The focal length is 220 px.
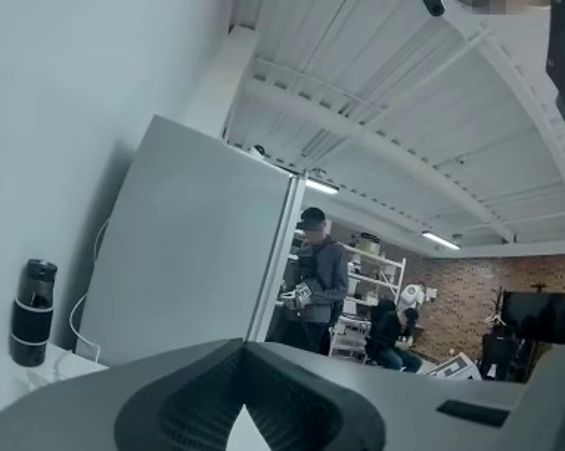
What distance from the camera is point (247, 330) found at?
66.1 centimetres

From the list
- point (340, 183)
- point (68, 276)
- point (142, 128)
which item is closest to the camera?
point (68, 276)

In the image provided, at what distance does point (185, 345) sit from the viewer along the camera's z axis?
22.09 inches

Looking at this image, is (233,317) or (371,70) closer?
(233,317)

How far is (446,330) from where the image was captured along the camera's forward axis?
13.772 feet

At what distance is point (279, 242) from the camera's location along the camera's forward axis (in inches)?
28.56

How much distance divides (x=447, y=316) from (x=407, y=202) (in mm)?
2809

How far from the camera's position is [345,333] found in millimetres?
4273

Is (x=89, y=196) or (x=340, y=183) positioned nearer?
(x=89, y=196)

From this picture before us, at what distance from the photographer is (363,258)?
13.497 ft

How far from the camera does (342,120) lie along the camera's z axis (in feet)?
7.550

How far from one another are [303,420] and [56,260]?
682 mm

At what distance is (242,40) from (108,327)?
2.010 m

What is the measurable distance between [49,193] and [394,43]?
2177 millimetres

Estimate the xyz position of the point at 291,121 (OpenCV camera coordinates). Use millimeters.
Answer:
(132, -1291, 2635)

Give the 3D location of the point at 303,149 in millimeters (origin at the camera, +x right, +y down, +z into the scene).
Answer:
(319, -1118, 3208)

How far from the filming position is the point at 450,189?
2852 millimetres

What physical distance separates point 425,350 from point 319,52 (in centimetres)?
594.5

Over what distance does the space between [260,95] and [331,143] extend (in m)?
1.189

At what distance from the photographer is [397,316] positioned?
2736mm

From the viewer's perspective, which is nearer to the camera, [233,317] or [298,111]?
[233,317]

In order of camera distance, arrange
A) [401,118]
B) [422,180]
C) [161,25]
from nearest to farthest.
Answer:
1. [161,25]
2. [401,118]
3. [422,180]

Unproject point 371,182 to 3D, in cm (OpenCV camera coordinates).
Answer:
(146.0, -70.8, 357.5)
